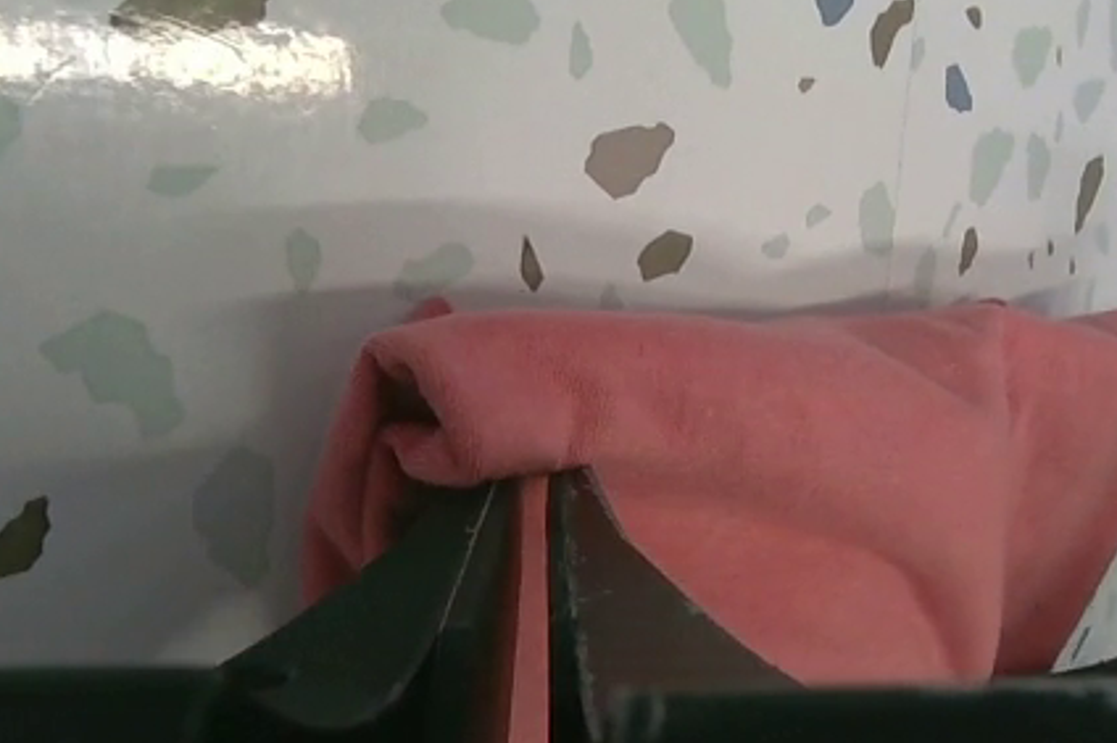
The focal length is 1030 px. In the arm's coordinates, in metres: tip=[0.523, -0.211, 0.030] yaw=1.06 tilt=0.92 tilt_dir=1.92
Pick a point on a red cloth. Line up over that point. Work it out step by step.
Red cloth: pixel (897, 499)
Spot straight below the gripper: (462, 437)
Error right in the image ≈ 0.078 m
Error up in the image ≈ -0.020 m
Image right, in the arm's axes = (cos(yaw), sin(yaw)) = (cos(1.06), sin(1.06)) = (0.489, 0.872)
Image up, in the arm's axes = (-sin(yaw), cos(yaw)) = (-0.872, 0.489)
Move = error right × image right + error up × image up = 0.078 × (0.489, 0.872) + (-0.020) × (-0.872, 0.489) = (0.056, 0.058) m
Target = tip + move = (0.523, -0.211) + (0.056, 0.058) = (0.579, -0.153) m
Distance to move = √(0.056² + 0.058²) = 0.081 m
Lined up before the move (within 0.02 m)? 0.081 ≥ 0.02, so no
